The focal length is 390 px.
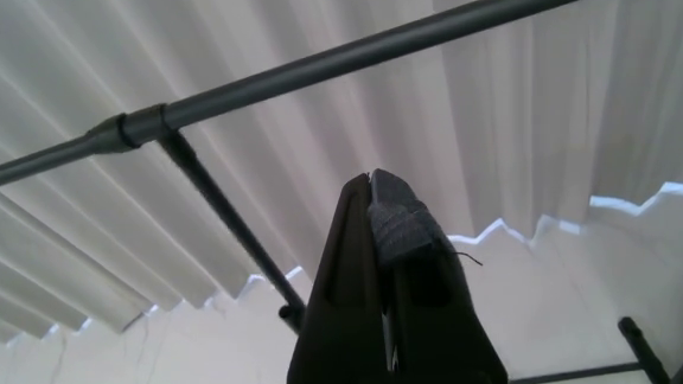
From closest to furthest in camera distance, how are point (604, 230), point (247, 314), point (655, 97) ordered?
1. point (655, 97)
2. point (604, 230)
3. point (247, 314)

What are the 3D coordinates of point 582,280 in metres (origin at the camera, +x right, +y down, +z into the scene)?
(0.786, 0.288, 1.238)

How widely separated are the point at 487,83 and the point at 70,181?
1.308 m

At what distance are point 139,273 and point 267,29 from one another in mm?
1163

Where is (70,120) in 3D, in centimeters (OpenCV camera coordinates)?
(-76.6, -20.3, 107.7)

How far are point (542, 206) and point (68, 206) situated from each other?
163.9 centimetres

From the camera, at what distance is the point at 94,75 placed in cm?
99.1

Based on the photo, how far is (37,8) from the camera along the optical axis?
88.1 cm

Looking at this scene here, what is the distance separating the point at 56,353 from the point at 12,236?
695mm

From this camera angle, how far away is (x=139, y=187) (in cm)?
125.3

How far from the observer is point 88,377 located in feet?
5.272

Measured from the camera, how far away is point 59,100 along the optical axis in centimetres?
104.1

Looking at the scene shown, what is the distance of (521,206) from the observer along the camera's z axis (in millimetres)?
1319

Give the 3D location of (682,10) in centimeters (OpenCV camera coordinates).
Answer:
(80.3, -42.9, 91.0)

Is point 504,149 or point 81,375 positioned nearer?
point 504,149

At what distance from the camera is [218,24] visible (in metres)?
0.921

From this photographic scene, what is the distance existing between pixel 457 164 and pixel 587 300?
591mm

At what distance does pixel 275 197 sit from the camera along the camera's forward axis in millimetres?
1309

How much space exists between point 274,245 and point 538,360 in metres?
0.960

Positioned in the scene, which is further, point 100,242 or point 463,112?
point 100,242

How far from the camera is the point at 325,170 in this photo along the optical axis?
122.8 centimetres

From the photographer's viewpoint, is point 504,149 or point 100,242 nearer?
point 504,149

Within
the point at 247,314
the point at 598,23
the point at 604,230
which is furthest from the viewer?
the point at 247,314
